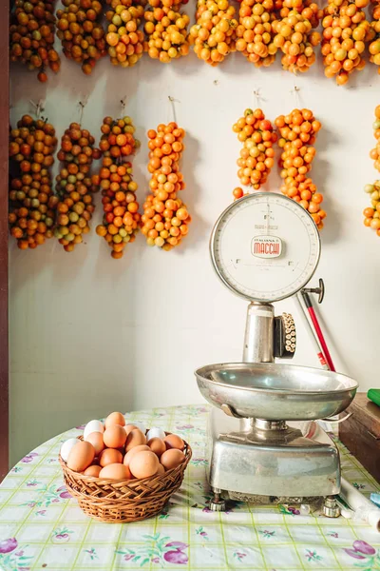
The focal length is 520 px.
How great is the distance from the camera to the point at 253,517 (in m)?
1.03

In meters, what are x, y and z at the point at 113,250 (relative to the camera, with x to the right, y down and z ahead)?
(-0.28, -0.12, 1.86)

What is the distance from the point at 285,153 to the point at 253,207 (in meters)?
0.53

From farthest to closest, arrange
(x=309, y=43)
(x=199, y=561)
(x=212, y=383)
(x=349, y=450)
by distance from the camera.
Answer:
(x=309, y=43) → (x=349, y=450) → (x=212, y=383) → (x=199, y=561)

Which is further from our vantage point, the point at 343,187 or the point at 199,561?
the point at 343,187

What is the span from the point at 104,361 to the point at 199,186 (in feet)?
2.42

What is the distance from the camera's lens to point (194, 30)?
1765 mm

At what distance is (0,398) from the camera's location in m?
1.65

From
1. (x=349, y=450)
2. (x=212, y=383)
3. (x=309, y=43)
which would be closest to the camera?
(x=212, y=383)

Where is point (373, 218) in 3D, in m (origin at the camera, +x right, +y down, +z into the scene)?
(0.65, -0.24, 1.83)

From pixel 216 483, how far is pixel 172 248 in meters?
1.03

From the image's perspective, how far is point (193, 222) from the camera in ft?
6.21

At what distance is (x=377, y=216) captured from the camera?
1.81m

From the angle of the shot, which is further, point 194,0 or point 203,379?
point 194,0

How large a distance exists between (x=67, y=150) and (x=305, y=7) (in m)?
0.95

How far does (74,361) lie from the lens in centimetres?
192

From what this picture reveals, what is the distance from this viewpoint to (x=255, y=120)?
178 centimetres

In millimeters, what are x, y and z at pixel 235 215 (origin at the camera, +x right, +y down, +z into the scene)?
(120, -186, 1378)

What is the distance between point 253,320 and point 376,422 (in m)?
0.39

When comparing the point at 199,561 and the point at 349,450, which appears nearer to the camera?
the point at 199,561

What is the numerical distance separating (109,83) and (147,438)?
130 centimetres

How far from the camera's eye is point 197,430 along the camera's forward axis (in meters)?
1.53

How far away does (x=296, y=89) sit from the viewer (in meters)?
1.86
